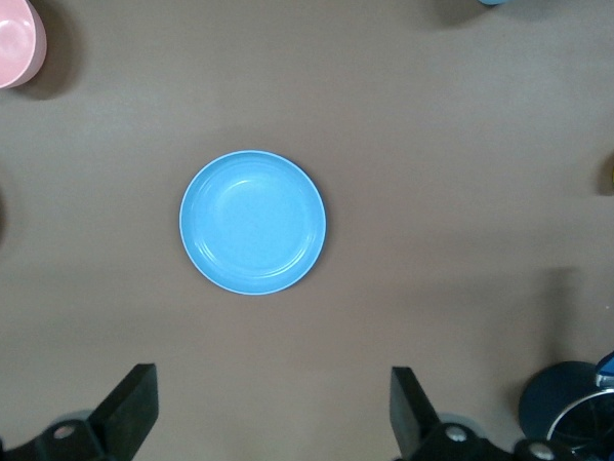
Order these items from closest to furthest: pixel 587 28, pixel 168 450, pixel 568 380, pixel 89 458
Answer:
pixel 89 458, pixel 587 28, pixel 568 380, pixel 168 450

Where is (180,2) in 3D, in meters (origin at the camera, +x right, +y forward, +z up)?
(-0.165, 0.514, 0.298)

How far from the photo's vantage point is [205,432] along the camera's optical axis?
62.7cm

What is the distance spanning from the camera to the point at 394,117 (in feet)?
1.759

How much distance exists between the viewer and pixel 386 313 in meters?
0.587

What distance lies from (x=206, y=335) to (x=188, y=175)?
0.788ft

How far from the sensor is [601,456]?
0.556 metres

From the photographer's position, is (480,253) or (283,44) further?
(480,253)

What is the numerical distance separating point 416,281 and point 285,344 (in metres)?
0.216

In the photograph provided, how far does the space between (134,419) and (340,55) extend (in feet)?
1.644

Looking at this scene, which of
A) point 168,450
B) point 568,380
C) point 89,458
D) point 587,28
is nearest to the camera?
point 89,458

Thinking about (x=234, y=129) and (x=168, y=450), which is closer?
(x=234, y=129)

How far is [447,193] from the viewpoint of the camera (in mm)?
553

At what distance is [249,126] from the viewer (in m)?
0.541

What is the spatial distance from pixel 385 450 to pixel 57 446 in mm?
635

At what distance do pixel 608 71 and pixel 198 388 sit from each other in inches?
28.84

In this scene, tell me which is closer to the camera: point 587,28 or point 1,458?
point 1,458

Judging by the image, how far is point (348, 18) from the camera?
514mm

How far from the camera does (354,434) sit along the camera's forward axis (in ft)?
2.047

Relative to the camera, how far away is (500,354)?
23.48 inches

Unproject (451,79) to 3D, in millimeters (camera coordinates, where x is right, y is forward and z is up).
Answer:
(192, 526, 200)

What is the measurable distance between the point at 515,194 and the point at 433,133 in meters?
0.144

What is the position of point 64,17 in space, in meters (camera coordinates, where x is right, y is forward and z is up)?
(-0.322, 0.519, 0.281)
